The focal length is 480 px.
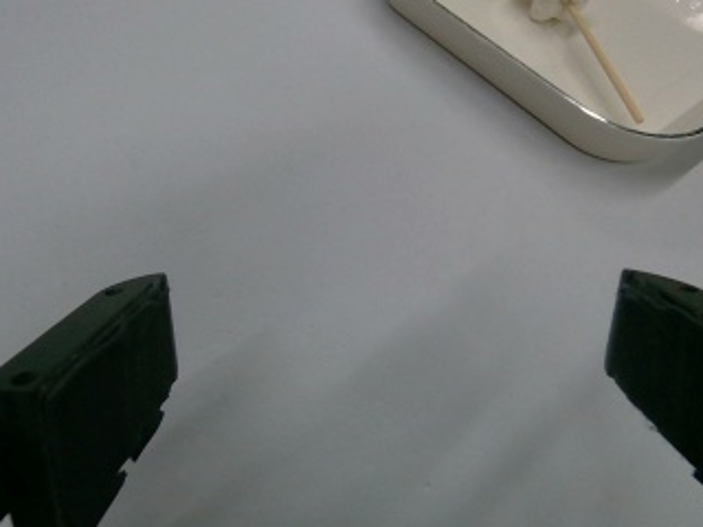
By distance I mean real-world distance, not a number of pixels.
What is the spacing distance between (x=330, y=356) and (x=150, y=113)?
0.106 m

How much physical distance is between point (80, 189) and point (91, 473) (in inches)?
4.17

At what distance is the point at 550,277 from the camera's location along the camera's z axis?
142mm

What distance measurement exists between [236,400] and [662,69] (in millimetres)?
211

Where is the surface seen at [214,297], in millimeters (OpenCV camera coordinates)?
(-37, 9, 128)

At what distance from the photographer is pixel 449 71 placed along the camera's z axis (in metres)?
0.188

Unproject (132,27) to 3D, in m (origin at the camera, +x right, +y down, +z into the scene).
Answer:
(-0.086, -0.093, 0.185)

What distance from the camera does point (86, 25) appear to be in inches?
7.23

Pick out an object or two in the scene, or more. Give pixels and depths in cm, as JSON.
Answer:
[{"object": "dish", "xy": [576, 132], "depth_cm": 16.3}]

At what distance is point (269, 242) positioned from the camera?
0.457ft

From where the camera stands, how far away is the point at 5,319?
4.69 inches

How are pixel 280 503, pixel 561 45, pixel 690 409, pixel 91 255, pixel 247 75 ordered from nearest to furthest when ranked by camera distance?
1. pixel 690 409
2. pixel 280 503
3. pixel 91 255
4. pixel 247 75
5. pixel 561 45

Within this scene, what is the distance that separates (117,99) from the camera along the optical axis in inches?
6.44

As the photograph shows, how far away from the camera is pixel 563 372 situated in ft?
0.416

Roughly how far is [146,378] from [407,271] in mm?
81

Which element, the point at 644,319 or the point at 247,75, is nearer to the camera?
the point at 644,319

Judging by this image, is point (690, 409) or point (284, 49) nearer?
point (690, 409)

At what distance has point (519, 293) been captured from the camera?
0.139 metres
